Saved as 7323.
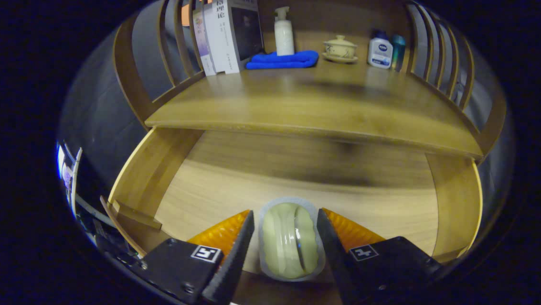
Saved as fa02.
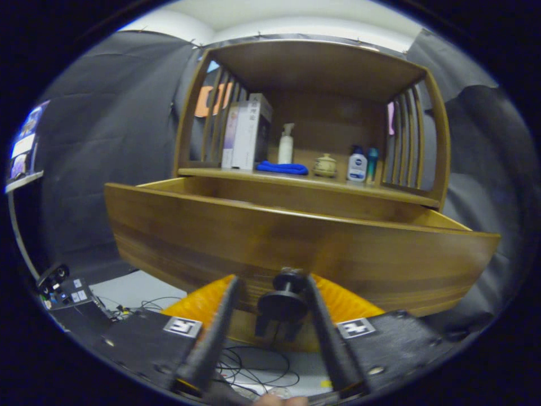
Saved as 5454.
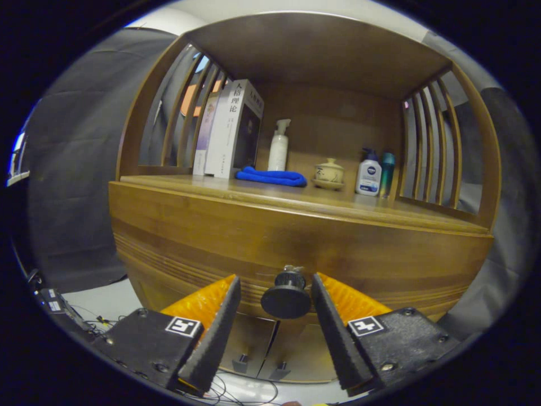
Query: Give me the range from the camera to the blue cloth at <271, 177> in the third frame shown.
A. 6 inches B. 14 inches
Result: B.
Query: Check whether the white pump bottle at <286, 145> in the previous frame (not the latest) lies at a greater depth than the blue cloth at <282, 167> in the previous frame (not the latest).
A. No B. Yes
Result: B.
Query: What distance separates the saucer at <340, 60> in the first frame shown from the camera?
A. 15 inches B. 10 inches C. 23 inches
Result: B.
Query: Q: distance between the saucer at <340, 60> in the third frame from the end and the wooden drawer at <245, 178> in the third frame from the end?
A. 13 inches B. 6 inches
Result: A.
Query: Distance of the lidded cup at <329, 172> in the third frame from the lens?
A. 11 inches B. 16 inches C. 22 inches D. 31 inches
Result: B.
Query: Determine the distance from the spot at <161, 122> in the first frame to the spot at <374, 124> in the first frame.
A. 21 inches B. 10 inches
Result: B.
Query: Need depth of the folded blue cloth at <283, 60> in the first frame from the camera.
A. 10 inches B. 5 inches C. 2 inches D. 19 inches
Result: A.
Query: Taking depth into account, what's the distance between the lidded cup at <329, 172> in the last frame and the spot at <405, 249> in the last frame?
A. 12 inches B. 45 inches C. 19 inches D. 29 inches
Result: A.
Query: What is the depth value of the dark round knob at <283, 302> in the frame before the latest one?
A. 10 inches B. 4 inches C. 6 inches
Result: B.
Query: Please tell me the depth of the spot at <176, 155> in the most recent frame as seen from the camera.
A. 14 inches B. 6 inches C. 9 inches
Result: A.
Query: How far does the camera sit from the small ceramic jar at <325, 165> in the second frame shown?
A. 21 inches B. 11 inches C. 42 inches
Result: A.
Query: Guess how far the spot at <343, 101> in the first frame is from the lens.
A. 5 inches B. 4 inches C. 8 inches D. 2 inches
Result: A.
